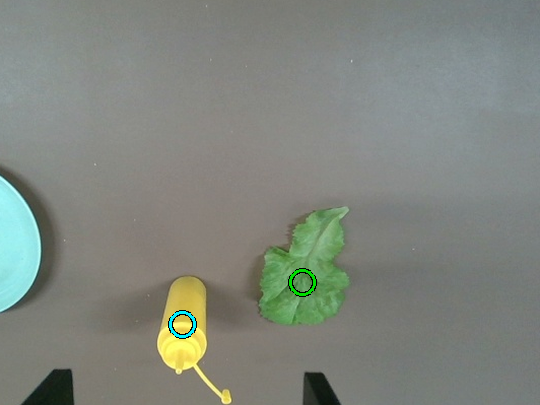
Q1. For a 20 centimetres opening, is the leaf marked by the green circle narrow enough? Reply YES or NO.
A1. YES

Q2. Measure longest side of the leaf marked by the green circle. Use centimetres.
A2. roughly 14.1 centimetres

